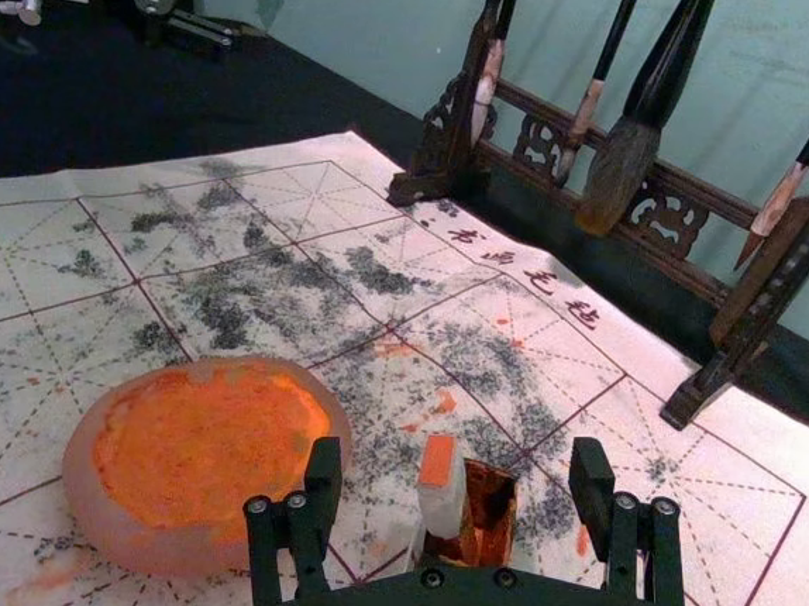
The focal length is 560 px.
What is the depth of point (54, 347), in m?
0.253
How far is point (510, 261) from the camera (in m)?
0.388
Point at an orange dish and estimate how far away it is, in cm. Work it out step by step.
Pixel: (169, 454)
Endpoints: (106, 556), (281, 361)
Apparent size = √((281 − 106)² + (556 − 361)²) = 262 px
Actual size ≈ 10.0 cm
Distance from the camera = focal length × actual size ÷ apparent size = 560 × 10.0 ÷ 262 = 21.4 cm
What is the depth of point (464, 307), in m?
0.332
